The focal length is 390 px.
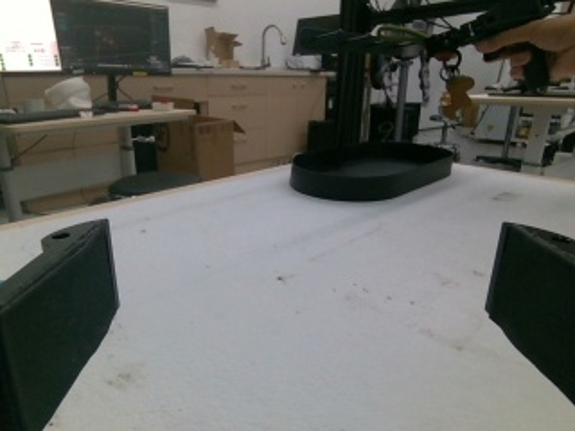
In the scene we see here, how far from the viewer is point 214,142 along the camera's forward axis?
2.347 meters

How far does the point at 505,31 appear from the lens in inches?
18.84

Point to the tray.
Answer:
(371, 175)

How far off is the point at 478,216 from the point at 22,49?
1.711 m

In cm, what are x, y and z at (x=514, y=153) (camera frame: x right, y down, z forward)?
(194.1, -53.2, 345.7)

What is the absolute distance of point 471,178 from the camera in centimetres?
58.0

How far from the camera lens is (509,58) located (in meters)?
0.505

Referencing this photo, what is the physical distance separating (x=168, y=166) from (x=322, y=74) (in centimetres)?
177.8

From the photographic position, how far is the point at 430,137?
4053 mm

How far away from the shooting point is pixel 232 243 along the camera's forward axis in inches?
13.35

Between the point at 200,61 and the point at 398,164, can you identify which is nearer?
the point at 398,164

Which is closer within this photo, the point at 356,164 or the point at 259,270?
the point at 259,270

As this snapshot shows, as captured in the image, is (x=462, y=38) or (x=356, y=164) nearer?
(x=462, y=38)

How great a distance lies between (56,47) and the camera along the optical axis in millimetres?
1533

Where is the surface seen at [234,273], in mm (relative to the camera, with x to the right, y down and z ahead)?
(-40, 43, 287)

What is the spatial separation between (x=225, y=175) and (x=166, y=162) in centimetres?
39.9

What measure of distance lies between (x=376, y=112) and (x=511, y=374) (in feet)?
12.305

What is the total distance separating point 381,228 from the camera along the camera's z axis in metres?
0.382
